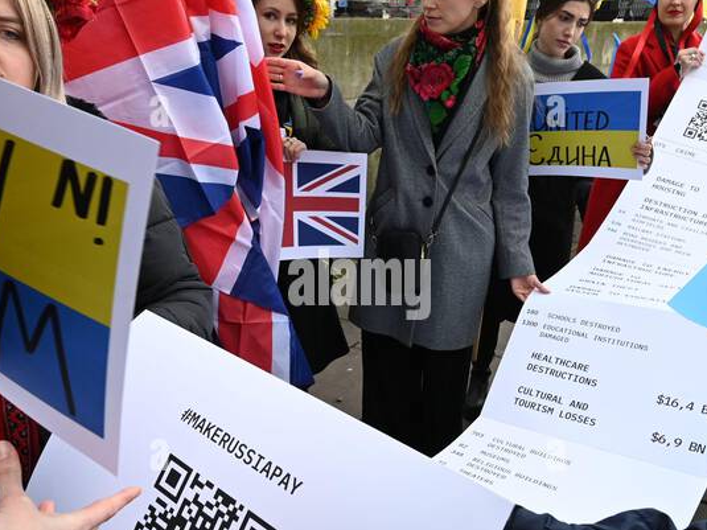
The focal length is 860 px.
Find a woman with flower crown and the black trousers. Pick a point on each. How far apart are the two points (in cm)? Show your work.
Woman with flower crown: at (21, 37), depth ≈ 117.3 cm
Black trousers: at (412, 391), depth ≈ 198.3 cm
Gap in the image plane ≈ 78.8 cm
Depth gap = 198.3 - 117.3 = 81.0 cm
Total distance = √(gap in the image plane² + depth gap²) = √(78.8² + 81.0²) = 113.0 cm
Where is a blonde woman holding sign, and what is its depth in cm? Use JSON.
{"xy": [438, 156], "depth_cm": 186.0}
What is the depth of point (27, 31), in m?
1.166
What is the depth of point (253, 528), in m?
0.861
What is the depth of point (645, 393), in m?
1.227
